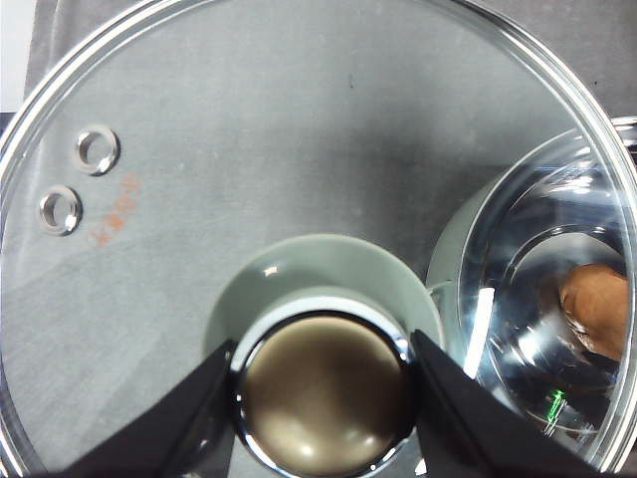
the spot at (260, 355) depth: 4.0 inches
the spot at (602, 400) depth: 13.9 inches
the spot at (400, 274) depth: 5.1 inches
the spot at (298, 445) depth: 4.1 inches
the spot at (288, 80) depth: 18.9 inches
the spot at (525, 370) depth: 14.3 inches
